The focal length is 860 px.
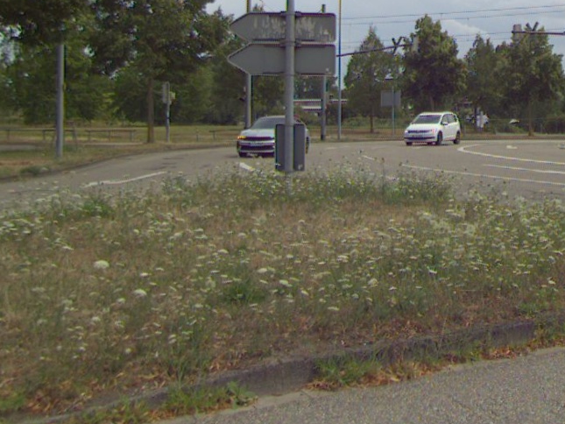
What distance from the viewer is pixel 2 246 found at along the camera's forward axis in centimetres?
886

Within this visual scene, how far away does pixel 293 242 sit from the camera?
27.9ft

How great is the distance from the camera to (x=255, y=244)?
8.62 metres

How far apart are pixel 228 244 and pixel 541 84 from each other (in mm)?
66301

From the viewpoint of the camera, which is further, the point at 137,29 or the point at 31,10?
the point at 137,29

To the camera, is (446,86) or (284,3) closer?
(284,3)

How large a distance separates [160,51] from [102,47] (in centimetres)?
569

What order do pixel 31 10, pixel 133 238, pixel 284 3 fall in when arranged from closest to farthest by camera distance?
pixel 133 238, pixel 284 3, pixel 31 10

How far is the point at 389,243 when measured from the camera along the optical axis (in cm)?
754

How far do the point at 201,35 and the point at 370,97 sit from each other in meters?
32.3

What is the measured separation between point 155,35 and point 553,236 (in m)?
33.9

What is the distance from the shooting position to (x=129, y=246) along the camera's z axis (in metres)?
8.57

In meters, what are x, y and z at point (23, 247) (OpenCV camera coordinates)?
(-2.32, 0.27, 8.43)

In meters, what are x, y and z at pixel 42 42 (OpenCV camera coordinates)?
(-8.58, -5.96, 32.43)

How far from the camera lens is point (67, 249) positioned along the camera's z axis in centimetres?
870

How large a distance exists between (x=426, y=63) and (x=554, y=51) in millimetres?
11775

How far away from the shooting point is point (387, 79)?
71980 millimetres

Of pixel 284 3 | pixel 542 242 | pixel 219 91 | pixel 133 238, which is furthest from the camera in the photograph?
pixel 219 91

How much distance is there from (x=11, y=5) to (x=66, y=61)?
6682 mm

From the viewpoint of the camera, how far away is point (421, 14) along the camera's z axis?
66092mm

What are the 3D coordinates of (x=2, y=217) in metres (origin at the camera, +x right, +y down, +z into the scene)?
(-2.84, 0.02, 9.51)

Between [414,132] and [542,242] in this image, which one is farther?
[414,132]

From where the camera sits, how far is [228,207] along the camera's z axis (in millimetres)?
11439
